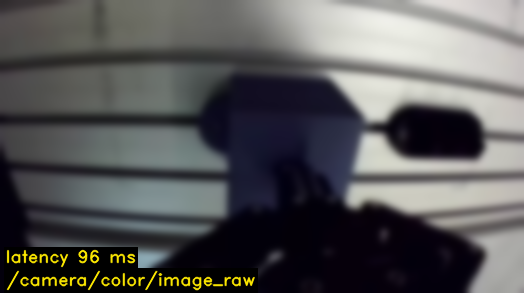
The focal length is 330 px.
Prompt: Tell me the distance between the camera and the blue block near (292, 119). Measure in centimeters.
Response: 17.1 cm

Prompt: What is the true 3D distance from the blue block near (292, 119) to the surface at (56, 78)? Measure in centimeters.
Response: 18.5 cm

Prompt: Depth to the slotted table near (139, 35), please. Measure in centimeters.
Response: 20.6 cm

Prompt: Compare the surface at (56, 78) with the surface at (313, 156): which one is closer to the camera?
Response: The surface at (313, 156)

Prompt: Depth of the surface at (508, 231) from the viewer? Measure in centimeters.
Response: 33.6 cm

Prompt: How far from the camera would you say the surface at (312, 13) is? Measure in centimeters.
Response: 21.0 cm

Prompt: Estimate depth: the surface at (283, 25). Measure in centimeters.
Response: 21.3 cm

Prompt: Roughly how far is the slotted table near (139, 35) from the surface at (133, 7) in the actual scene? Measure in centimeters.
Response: 2.1 cm

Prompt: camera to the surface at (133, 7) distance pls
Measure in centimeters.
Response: 19.6 cm

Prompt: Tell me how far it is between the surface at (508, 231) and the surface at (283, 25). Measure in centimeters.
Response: 39.5 cm

